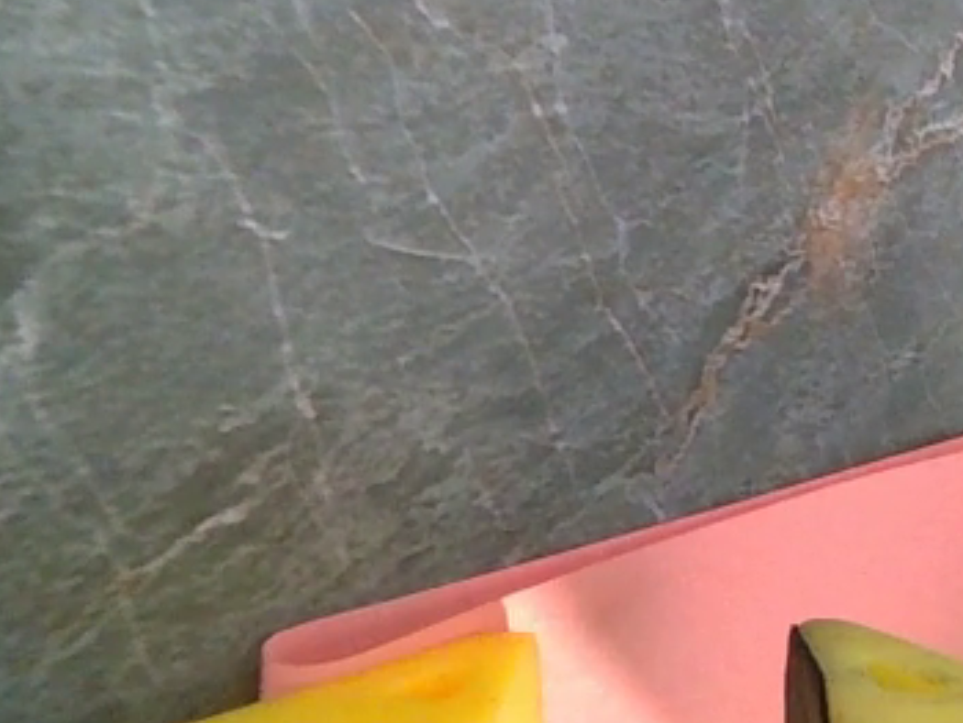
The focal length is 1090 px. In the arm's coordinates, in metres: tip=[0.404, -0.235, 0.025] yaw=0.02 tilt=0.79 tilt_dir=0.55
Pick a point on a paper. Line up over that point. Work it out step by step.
Paper: at (799, 570)
Where the gripper would land: (582, 649)
Error right in the picture: about 0.030 m
Error up in the picture: about 0.000 m
Picture right, in the arm's axes = (cos(yaw), sin(yaw)) = (cos(0.02), sin(0.02)) = (1.000, 0.020)
Picture up, in the arm's axes = (-sin(yaw), cos(yaw)) = (-0.020, 1.000)
Move = error right * picture right + error up * picture up = 0.030 * (1.000, 0.020) + 0.000 * (-0.020, 1.000) = (0.030, 0.001) m
Target = tip + move = (0.404, -0.235) + (0.030, 0.001) = (0.434, -0.234) m
Distance to move = sqrt(0.030^2 + 0.001^2) = 0.030 m
Lined up already (within 0.02 m)? 0.030 >= 0.02, so no
